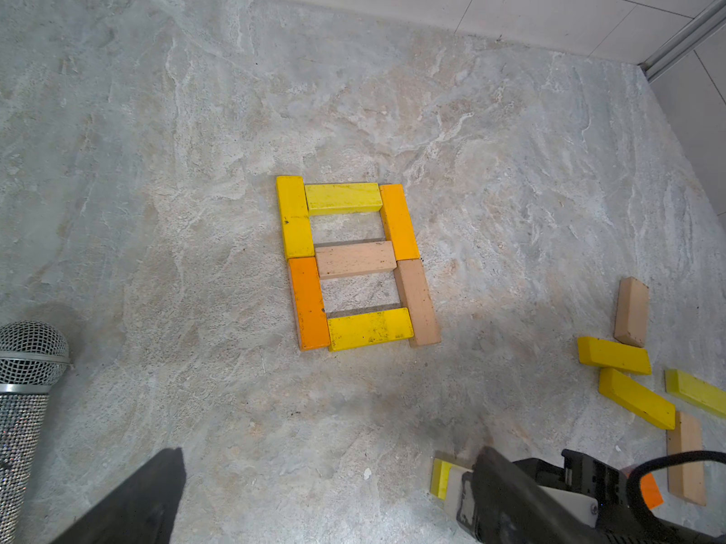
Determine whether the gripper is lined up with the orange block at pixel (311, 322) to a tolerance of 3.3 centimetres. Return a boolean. False
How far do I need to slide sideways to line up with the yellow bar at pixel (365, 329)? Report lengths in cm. 3.8 centimetres right.
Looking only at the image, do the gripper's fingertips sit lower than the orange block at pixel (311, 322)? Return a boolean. True.
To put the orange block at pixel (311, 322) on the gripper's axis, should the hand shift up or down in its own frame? Down.
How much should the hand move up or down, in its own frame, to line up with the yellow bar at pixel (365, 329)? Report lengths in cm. 8.6 centimetres down.
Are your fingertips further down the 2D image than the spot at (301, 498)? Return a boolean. False.
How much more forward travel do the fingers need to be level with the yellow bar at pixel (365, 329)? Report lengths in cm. 18.8 centimetres.
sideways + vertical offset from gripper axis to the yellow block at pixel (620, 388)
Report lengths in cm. 33.8 centimetres right, then 16.9 centimetres down.
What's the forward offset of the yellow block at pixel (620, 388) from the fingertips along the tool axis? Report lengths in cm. 19.9 centimetres.
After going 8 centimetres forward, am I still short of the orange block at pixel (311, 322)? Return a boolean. True
